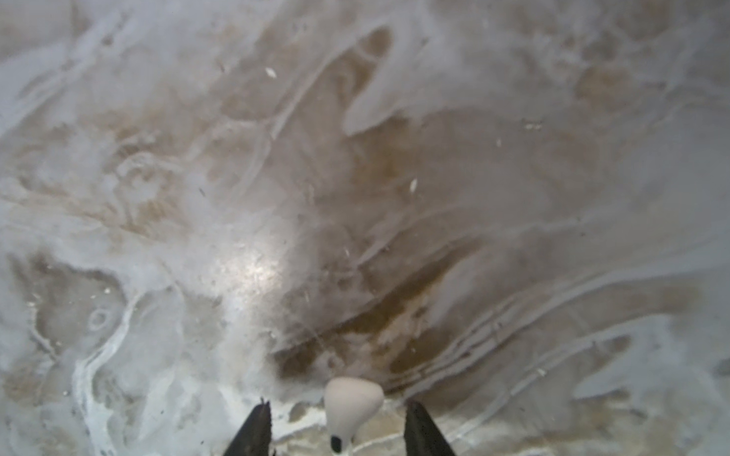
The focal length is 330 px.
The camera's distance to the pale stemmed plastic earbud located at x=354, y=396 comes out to 4.0 in.
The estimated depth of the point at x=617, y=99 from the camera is 3.0 in.
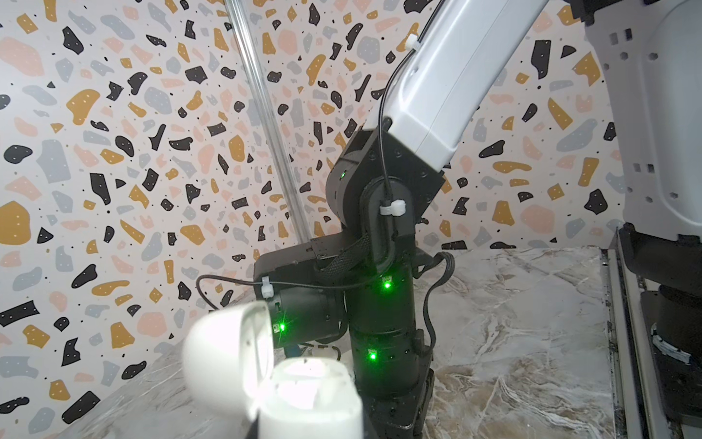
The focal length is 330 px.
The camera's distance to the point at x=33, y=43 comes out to 20.0 in.
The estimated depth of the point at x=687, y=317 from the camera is 14.5 in.
